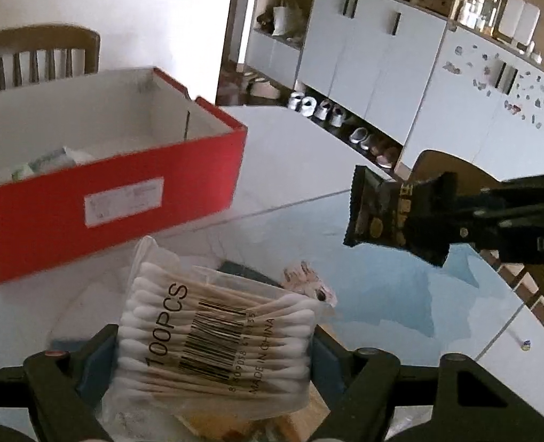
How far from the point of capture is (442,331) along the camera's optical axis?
39.7 centimetres

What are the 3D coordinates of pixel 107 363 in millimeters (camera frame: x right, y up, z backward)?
(-52, -46, -117)

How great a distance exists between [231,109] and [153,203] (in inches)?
14.46

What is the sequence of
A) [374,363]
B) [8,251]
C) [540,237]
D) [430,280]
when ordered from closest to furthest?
[374,363]
[540,237]
[8,251]
[430,280]

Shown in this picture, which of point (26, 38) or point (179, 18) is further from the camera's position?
point (179, 18)

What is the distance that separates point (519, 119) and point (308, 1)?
1.72 metres

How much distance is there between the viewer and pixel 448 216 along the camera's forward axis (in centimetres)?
20.3

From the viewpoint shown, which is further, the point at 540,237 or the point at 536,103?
the point at 536,103

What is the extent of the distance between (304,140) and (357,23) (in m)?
1.90

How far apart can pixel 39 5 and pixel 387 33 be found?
5.940 ft

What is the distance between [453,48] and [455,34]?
0.258ft

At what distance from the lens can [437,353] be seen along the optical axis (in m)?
0.37

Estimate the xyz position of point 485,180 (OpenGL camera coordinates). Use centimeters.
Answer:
(40.8, 7.9, -68.7)

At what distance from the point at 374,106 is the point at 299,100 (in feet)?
1.92

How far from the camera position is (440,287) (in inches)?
17.83

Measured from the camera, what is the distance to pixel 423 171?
2.468 ft

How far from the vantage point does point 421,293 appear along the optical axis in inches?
17.22

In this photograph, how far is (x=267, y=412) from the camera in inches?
4.97

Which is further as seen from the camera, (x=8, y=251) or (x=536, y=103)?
(x=536, y=103)

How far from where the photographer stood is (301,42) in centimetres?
264.8

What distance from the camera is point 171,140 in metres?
0.53

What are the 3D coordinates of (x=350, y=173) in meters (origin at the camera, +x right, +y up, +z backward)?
(0.122, 0.074, -0.614)

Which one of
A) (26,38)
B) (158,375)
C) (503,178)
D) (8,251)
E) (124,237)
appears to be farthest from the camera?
(503,178)
